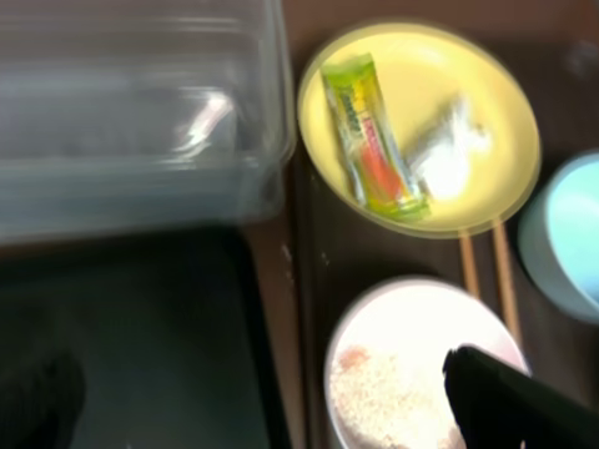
Which way the blue bowl at pixel [589, 218] moves to reach the yellow plate at pixel [434, 67], left or right in the image: left.
If the blue bowl at pixel [589, 218] were picked up and set down at the rice, it would have traveled across the image to the left.
Looking at the image, the rice is positioned relative to the blue bowl at pixel [589, 218] in this vertical direction: down.
The vertical direction in the picture that takes the blue bowl at pixel [589, 218] to the yellow plate at pixel [434, 67] is up.
